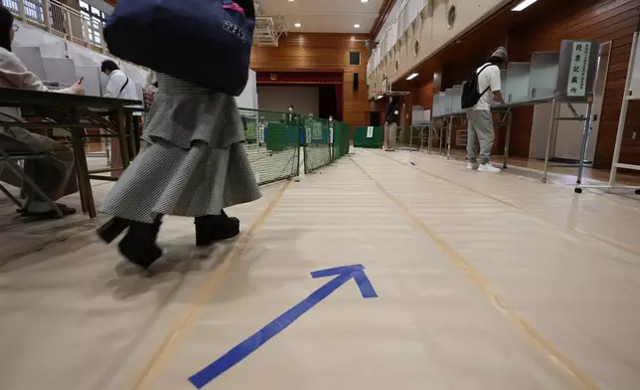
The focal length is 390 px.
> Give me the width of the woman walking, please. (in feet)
1.7 ft
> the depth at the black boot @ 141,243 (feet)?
5.4 ft
